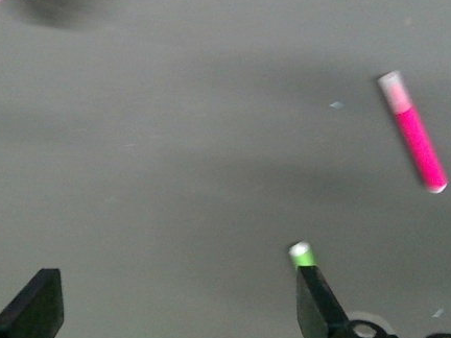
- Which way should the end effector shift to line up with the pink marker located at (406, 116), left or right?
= right
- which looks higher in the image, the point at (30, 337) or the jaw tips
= The jaw tips.
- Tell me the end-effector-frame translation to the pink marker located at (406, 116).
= Right: 19.3 centimetres, up: 6.7 centimetres and forward: 21.1 centimetres.
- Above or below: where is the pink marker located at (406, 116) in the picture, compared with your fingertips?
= Above.
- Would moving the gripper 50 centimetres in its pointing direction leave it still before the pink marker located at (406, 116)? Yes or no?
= No.
